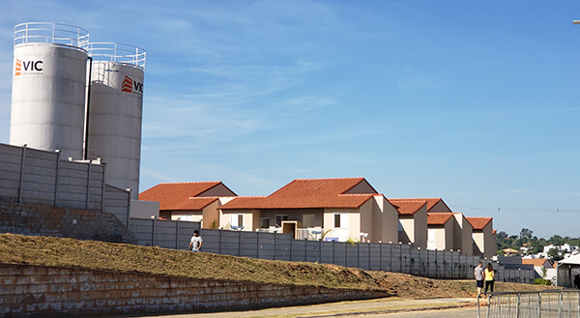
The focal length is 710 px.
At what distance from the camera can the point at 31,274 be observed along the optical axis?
20.0m

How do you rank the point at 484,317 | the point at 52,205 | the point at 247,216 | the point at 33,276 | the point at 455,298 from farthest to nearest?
1. the point at 247,216
2. the point at 455,298
3. the point at 52,205
4. the point at 484,317
5. the point at 33,276

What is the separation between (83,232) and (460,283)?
1317 inches

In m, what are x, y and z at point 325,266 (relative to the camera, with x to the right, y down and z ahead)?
(1.84, 5.61, 37.06)

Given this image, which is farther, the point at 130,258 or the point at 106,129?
the point at 106,129

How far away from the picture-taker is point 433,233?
237ft

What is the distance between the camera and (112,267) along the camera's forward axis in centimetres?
2325

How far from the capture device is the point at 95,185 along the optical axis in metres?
31.1

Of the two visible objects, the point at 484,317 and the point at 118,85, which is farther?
the point at 118,85

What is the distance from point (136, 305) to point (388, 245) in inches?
1144

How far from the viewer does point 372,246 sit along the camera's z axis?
4766 cm

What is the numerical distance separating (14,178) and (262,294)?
10768 mm

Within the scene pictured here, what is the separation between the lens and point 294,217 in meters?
62.1

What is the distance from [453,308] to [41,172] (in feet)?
59.0

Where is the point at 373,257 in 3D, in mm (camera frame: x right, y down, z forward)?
(5629, 6637, 47750)

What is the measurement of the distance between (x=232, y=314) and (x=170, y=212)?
140 feet

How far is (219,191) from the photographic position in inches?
2783

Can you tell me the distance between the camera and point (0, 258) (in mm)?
19734

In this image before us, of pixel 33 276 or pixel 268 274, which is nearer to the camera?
pixel 33 276

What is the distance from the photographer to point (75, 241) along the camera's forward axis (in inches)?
982

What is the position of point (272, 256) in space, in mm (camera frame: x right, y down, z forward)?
(-990, 5402, 39250)

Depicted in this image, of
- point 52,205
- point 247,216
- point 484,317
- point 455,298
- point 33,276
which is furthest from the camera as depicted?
point 247,216

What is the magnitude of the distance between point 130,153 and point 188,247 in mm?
11400
